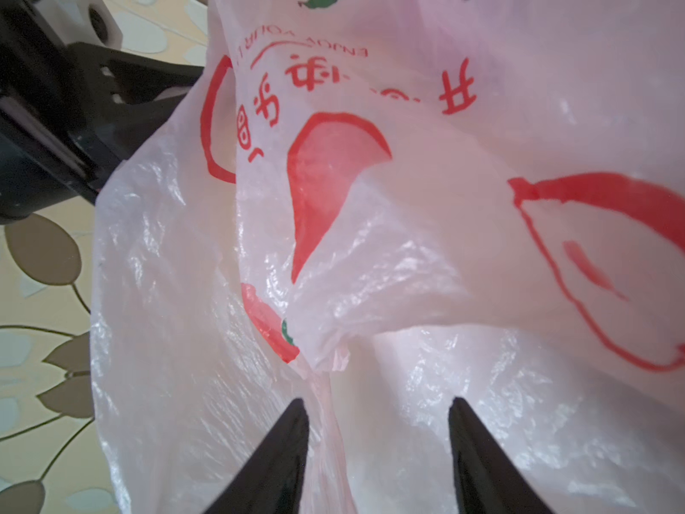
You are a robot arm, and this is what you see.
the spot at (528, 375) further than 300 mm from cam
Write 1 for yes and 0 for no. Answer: 0
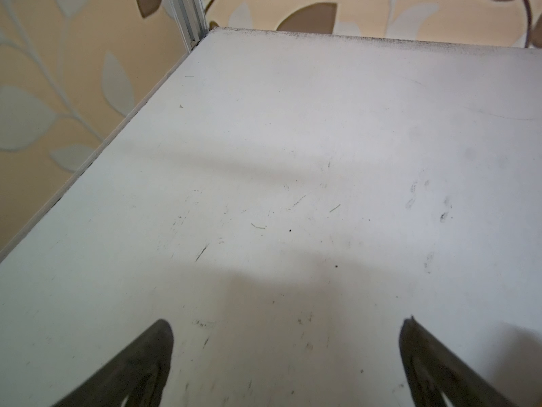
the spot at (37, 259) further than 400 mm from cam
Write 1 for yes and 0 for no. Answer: 0
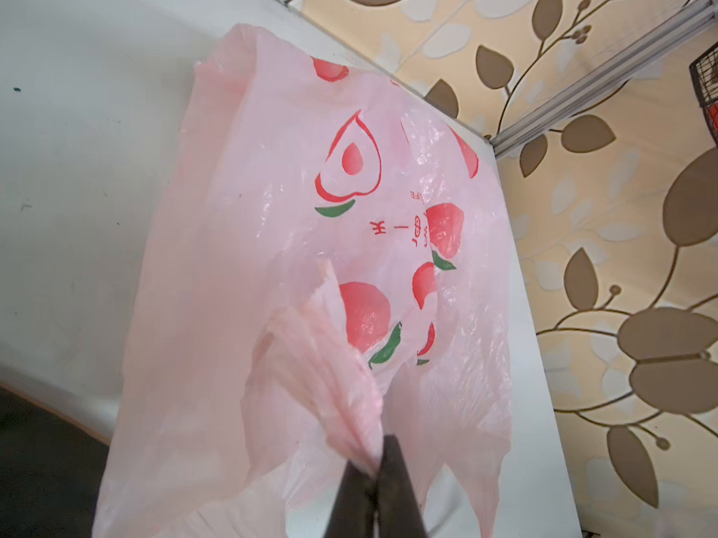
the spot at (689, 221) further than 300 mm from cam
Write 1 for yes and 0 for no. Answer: 1
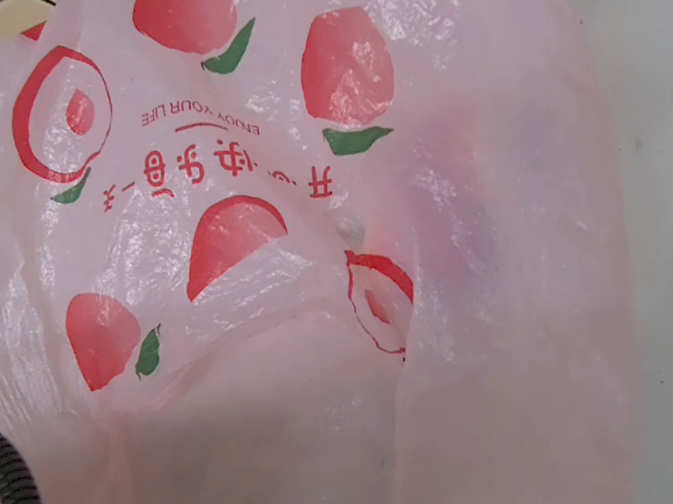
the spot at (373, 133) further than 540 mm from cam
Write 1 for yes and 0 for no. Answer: 0
